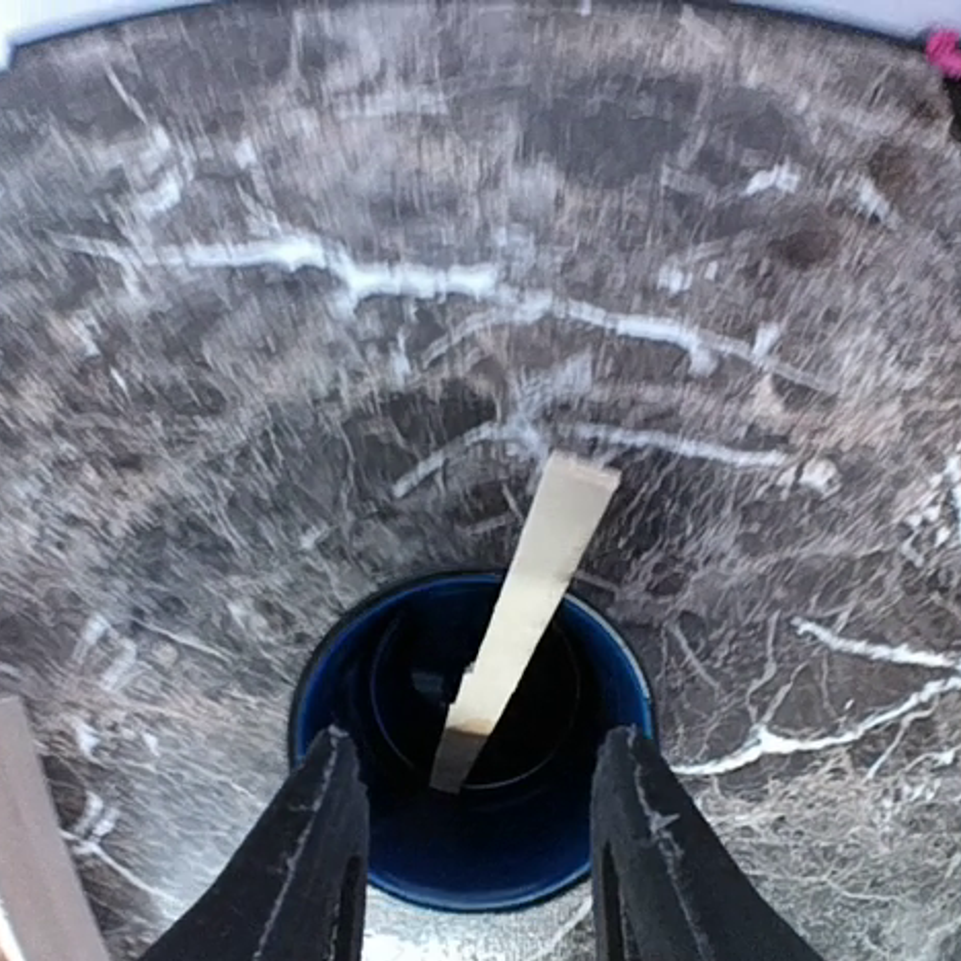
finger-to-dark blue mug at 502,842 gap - 130 millimetres.
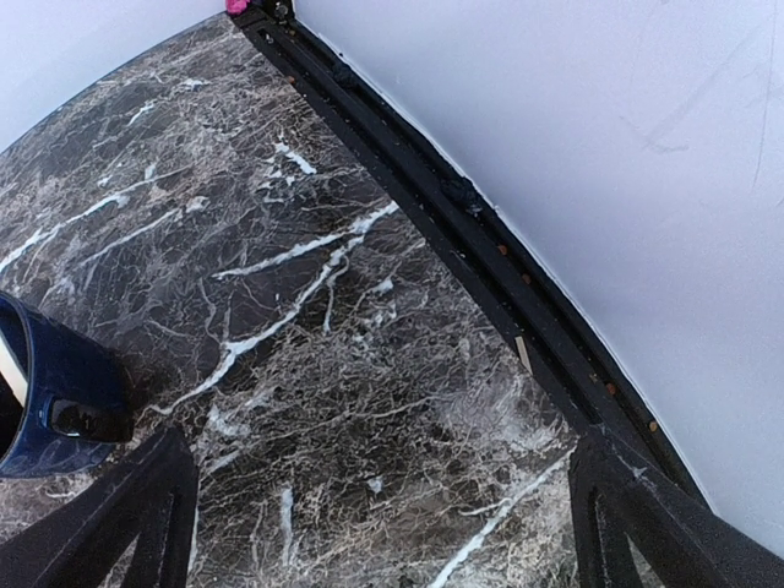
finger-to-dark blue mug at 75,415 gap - 136 millimetres.
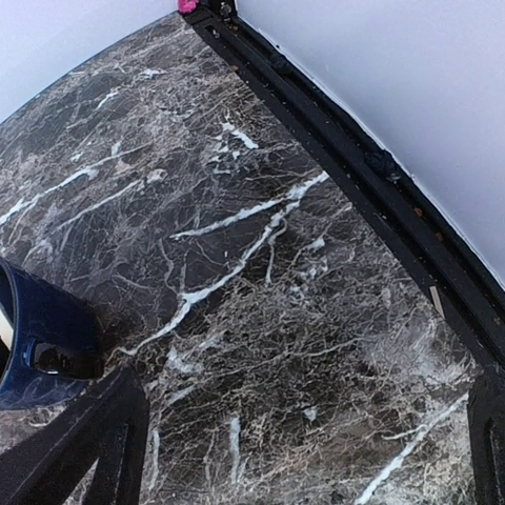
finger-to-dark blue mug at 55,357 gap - 133 millimetres.
